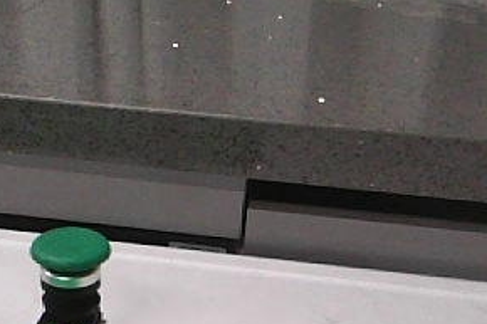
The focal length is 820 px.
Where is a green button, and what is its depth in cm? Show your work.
Pixel: (68, 250)
Edge pixels: (31, 250), (109, 250)
Apparent span = 109 − 31 = 78 px
Physical span ≈ 3.7 cm
Distance = focal length × physical span ÷ apparent span = 820 × 3.7 ÷ 78 = 38.9 cm
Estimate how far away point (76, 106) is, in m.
0.517
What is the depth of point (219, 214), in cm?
55.2
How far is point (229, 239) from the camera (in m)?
0.560
